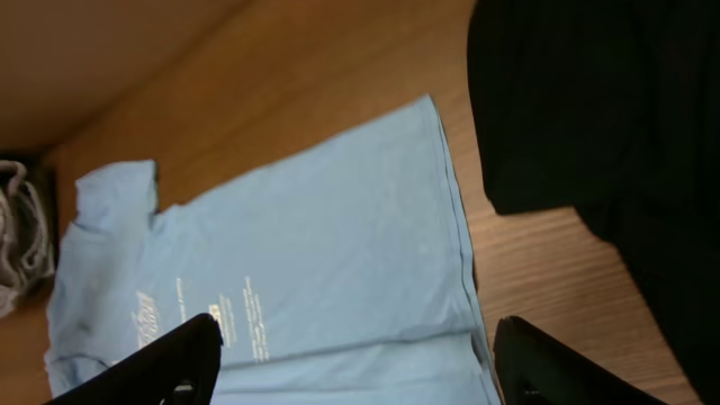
What's the spacing between the jaw tips and the T-shirt located at (316, 252) (centimeters)? -> Around 32.2 centimeters.
